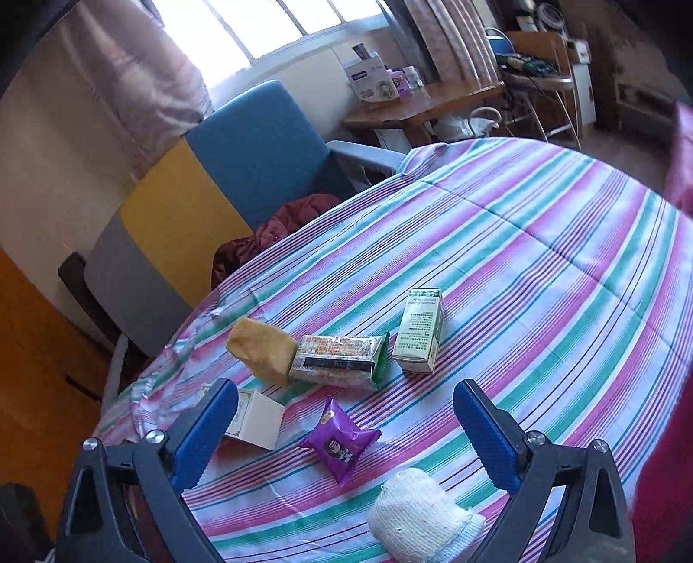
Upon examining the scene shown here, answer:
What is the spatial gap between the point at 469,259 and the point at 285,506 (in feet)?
1.045

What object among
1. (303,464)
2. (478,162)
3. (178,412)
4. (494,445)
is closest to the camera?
(494,445)

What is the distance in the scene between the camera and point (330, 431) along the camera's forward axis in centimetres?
19.7

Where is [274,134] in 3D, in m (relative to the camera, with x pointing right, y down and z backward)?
(-0.231, -0.553, -0.728)

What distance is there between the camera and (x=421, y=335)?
0.214 metres

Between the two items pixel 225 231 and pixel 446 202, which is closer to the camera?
pixel 446 202

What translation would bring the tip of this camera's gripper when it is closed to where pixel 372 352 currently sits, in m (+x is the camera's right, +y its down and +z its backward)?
(0.024, 0.008, -0.111)

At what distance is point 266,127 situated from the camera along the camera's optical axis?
0.711 m

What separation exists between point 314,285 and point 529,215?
12.02 inches

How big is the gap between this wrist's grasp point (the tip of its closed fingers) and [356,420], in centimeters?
11.8

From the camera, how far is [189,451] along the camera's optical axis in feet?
0.213

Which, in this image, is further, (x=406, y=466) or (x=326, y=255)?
(x=326, y=255)

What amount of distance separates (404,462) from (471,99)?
38.51 inches

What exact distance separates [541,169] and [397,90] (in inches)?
33.06

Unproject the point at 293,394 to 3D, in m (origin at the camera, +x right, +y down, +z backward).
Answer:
(-0.056, 0.099, -0.275)

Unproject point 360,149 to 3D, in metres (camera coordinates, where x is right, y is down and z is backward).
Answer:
(0.044, -0.440, -0.673)

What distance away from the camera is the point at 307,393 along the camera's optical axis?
0.267 meters

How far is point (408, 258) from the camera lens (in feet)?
1.041

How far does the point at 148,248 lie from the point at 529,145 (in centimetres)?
114.6

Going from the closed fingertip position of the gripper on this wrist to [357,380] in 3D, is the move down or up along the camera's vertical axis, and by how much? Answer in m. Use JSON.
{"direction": "down", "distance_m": 0.033}

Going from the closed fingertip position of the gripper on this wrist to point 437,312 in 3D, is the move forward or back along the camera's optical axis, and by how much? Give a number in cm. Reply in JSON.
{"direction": "forward", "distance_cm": 9.3}

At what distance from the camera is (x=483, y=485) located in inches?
5.50

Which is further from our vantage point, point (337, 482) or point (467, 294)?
point (467, 294)

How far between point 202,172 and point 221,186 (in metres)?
0.090

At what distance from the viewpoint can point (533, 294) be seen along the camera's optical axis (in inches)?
8.26

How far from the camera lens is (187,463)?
0.062m

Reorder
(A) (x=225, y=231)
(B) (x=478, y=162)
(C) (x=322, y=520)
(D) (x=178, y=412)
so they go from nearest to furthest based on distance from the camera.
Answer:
1. (C) (x=322, y=520)
2. (D) (x=178, y=412)
3. (B) (x=478, y=162)
4. (A) (x=225, y=231)
